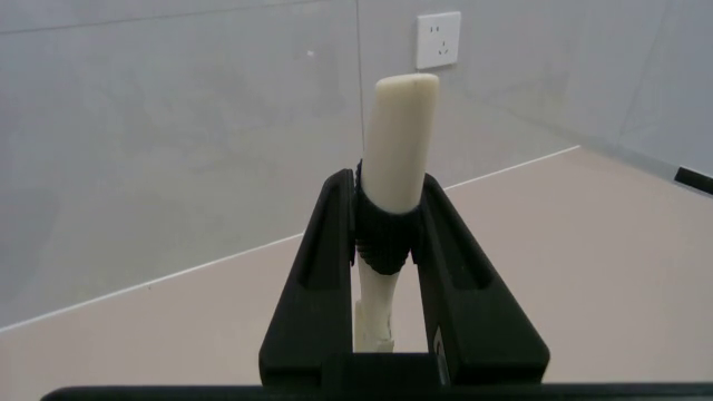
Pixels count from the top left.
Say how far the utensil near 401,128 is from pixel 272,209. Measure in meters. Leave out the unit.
0.467

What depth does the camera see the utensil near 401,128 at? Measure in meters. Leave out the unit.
0.083

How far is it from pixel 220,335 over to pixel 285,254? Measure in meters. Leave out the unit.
0.147

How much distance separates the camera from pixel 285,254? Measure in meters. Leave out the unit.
0.547

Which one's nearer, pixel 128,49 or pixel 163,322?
pixel 128,49

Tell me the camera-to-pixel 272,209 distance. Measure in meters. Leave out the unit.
0.530

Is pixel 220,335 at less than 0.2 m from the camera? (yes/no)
No

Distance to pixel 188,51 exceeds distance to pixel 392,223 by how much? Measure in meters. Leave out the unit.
0.289

